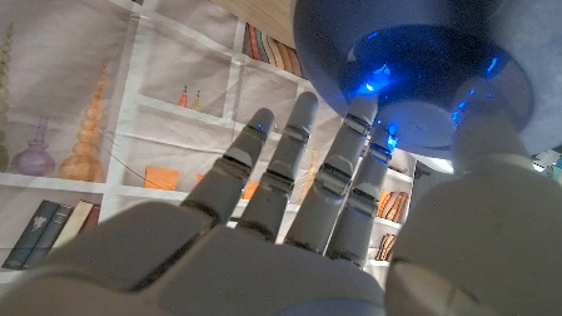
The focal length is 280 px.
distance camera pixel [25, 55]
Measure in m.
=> approximately 0.526m
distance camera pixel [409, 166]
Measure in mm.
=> approximately 962mm
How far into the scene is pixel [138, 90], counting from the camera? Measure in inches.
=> approximately 23.4in
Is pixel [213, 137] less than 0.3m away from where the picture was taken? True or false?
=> false
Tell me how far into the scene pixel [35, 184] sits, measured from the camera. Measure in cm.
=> approximately 52.8cm
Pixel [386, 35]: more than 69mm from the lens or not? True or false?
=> true
